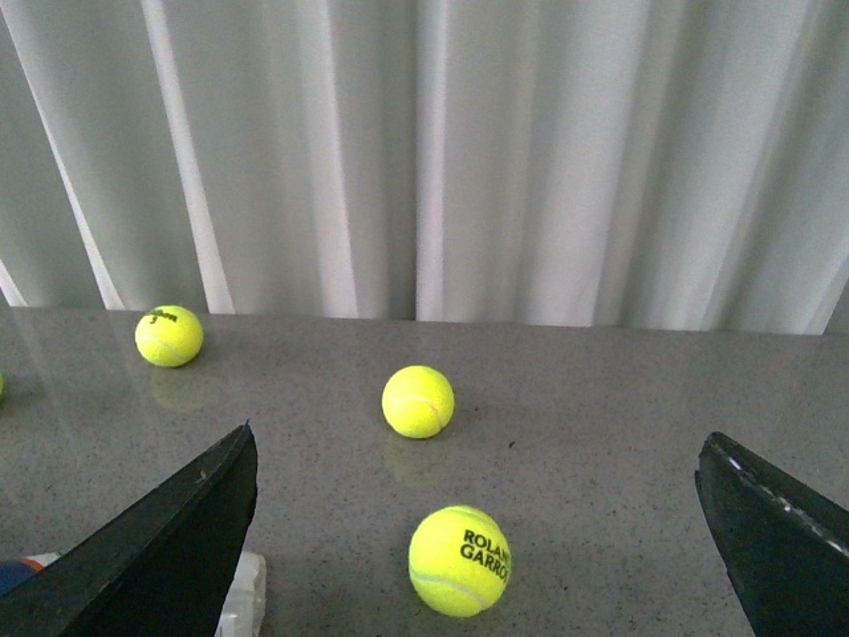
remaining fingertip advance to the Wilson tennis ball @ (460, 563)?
The approach depth from the fingertips to the Wilson tennis ball @ (460, 563) is about 13.7 centimeters.
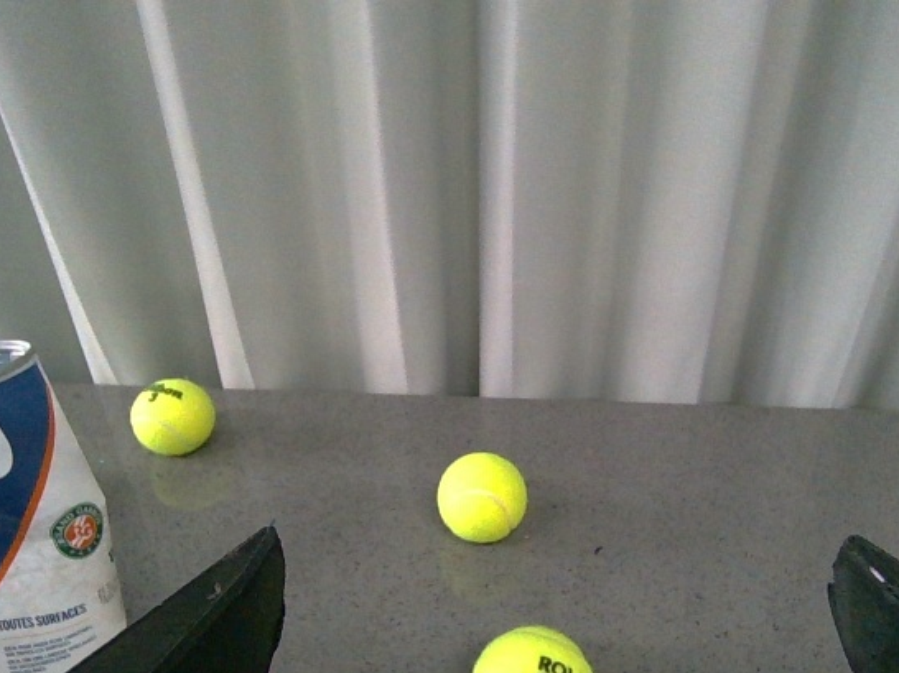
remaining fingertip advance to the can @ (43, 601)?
The approach depth from the fingertips to the can @ (43, 601) is about 15.3 centimeters.
